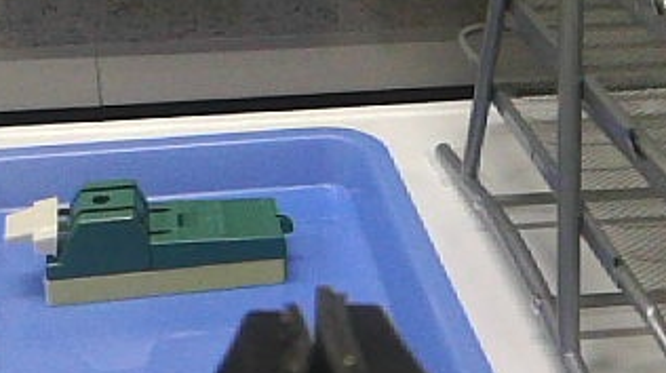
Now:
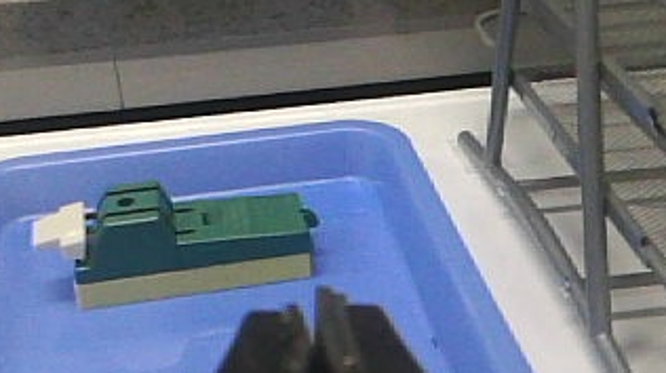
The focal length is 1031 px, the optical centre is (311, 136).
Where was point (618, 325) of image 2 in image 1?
[586, 344]
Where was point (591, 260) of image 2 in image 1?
[563, 277]
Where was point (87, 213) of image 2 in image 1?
[61, 209]
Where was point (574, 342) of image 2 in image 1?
[541, 359]
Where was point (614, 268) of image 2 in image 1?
[585, 287]
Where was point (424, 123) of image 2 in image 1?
[403, 133]
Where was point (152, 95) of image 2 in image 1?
[132, 93]
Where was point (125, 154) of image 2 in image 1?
[101, 152]
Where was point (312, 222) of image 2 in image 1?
[288, 227]
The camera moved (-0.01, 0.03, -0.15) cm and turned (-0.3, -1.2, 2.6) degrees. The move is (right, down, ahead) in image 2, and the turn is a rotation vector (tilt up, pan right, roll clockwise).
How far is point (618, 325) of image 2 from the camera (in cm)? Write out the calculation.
Same point in image 1: (586, 344)
Lens distortion: small
Corrected for the turn = (586, 344) rotated by (0.3, 1.2, -2.6) degrees = (618, 326)
Disparity in y = 326 - 325 = 1 px, too small to triangulate
Depth by eye ~ 49.0 cm
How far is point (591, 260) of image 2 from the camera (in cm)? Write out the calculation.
Same point in image 1: (563, 277)
Lens distortion: small
Corrected for the turn = (563, 277) rotated by (0.3, 1.2, -2.6) degrees = (592, 260)
Disparity in x = 592 - 591 = 1 px, too small to triangulate
Depth by eye ~ 44.9 cm
